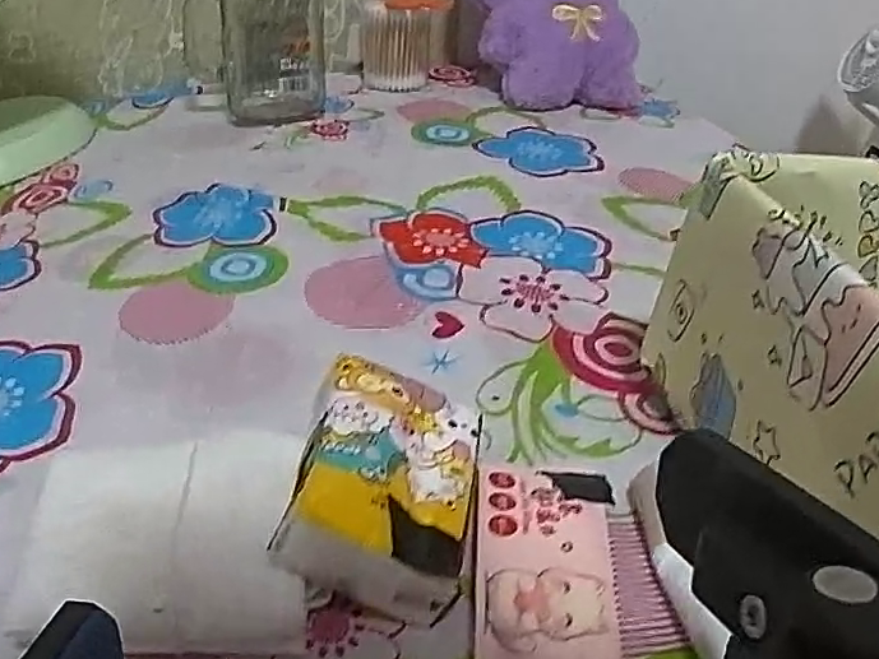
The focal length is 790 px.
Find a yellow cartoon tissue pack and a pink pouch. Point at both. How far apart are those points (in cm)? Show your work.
Yellow cartoon tissue pack: at (378, 523), depth ≈ 19.9 cm
Pink pouch: at (547, 649), depth ≈ 19.8 cm
Difference across the image ≈ 5.6 cm
Depth difference = 19.9 − 19.8 = 0.1 cm
Distance = √(difference across the image² + depth difference²) = √(5.6² + 0.1²) = 5.6 cm
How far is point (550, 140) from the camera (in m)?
0.52
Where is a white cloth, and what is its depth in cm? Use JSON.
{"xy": [157, 534], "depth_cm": 20.9}
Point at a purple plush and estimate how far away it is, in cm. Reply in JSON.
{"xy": [561, 40], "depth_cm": 55.7}
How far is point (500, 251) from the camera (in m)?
0.39
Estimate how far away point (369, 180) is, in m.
0.46
